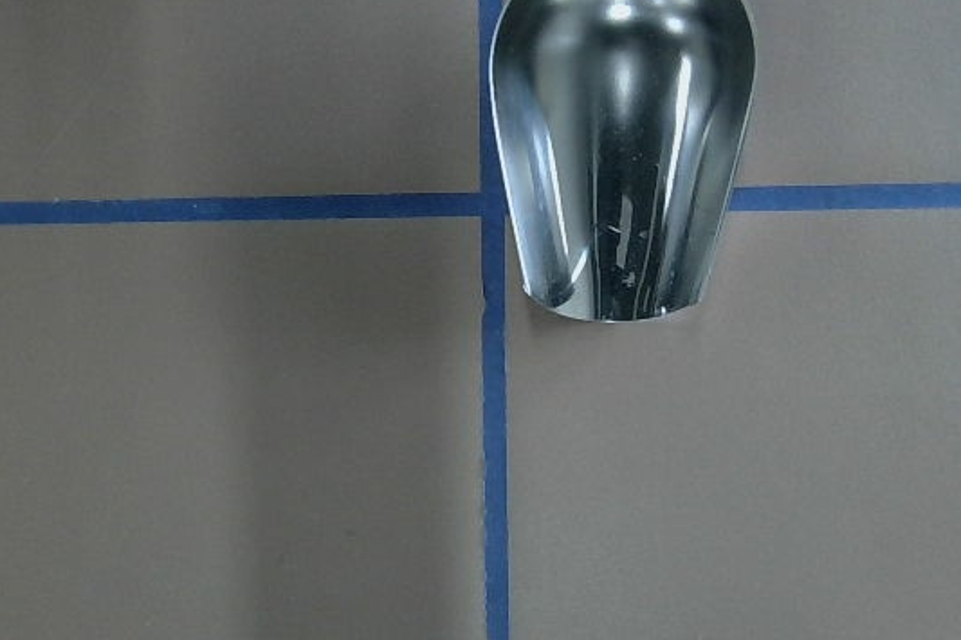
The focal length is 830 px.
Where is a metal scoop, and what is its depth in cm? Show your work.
Position in the image: (624, 44)
Edges: (491, 76), (752, 76)
Apparent size = 752 − 491 = 261 px
True size ≈ 9.5 cm
Distance = focal length × true size / apparent size = 830 × 9.5 / 261 = 30.2 cm
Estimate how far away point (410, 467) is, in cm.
35.3
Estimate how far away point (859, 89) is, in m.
0.338
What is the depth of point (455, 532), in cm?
35.2
